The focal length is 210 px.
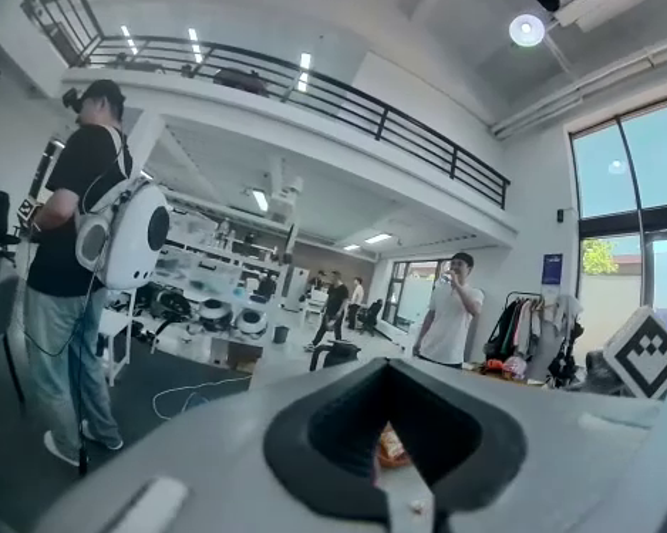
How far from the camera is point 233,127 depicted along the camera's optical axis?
6.516 ft

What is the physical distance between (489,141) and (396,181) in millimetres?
2643

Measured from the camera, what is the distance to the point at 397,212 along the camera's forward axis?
336.7 cm

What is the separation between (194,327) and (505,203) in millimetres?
4824

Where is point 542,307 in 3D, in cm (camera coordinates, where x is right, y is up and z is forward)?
(258.7, -58.3, 190.5)

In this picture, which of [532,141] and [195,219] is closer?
[195,219]

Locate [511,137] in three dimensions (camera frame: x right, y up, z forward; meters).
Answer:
(3.429, 2.628, 2.912)

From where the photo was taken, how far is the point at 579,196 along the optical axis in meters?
1.802

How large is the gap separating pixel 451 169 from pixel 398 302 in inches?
157.07

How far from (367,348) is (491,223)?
3597 millimetres

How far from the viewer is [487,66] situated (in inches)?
92.29

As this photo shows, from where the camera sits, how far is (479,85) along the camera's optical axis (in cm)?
267.9

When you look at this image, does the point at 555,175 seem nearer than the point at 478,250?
Yes

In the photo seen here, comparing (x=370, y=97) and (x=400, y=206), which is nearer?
(x=370, y=97)

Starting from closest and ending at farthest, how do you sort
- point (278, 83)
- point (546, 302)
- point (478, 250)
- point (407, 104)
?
1. point (546, 302)
2. point (278, 83)
3. point (407, 104)
4. point (478, 250)

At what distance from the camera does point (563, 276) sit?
6.039 ft

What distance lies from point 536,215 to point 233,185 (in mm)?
5705

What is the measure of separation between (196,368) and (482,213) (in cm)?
395.5

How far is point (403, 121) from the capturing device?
2.571 m

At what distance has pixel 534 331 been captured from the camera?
189.7 cm

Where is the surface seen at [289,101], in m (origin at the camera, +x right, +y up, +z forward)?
(-0.643, 2.036, 2.321)

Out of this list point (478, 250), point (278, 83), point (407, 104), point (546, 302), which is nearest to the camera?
point (546, 302)

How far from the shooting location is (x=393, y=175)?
2298 millimetres
